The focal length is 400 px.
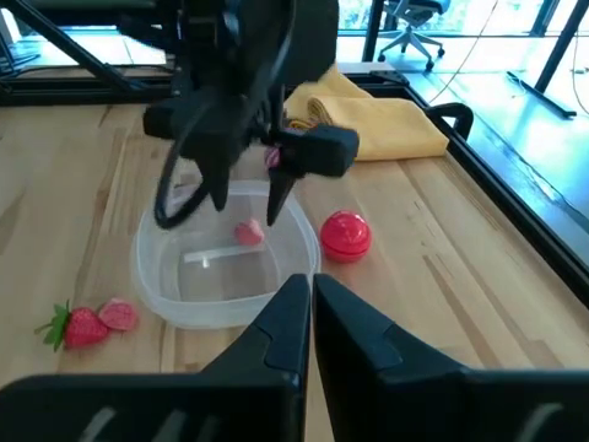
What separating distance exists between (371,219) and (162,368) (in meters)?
0.295

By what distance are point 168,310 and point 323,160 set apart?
7.70 inches

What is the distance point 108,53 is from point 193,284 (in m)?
0.688

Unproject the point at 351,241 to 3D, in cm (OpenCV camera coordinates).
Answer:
(5.9, 2.1, 42.2)

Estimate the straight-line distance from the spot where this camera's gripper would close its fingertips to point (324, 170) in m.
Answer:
0.227

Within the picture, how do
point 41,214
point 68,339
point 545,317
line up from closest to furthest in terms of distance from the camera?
point 68,339 → point 545,317 → point 41,214

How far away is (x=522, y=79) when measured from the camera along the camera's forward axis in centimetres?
348.9

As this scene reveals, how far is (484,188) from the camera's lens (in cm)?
56.3

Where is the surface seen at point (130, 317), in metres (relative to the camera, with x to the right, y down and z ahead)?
(-0.147, 0.086, 0.349)

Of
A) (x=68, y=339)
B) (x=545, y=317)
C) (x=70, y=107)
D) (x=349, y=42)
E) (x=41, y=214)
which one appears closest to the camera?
(x=68, y=339)

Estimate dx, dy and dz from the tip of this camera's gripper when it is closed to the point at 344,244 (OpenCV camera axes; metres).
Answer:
(0.046, 0.006, 0.313)

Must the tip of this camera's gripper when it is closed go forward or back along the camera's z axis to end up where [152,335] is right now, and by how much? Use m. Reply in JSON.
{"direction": "forward", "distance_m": 0.238}

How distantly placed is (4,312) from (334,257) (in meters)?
0.323

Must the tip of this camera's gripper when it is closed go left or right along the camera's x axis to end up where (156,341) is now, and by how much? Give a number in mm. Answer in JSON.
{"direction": "left", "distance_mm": 127}

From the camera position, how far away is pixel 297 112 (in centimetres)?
66.2

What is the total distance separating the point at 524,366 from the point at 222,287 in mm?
284

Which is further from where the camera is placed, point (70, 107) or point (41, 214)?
point (70, 107)

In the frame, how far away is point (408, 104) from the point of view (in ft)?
2.199

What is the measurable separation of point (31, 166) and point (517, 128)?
307.5cm

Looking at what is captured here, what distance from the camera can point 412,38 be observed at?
350.5 cm

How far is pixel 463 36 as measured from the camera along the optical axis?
3.621 meters

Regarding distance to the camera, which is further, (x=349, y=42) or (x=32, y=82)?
(x=349, y=42)

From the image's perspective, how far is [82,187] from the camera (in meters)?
0.498

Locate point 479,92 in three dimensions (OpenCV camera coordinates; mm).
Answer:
(1492, -1041, 3290)

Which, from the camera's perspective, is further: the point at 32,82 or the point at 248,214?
the point at 32,82

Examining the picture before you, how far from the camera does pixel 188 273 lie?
405 millimetres

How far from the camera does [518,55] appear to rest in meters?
3.658
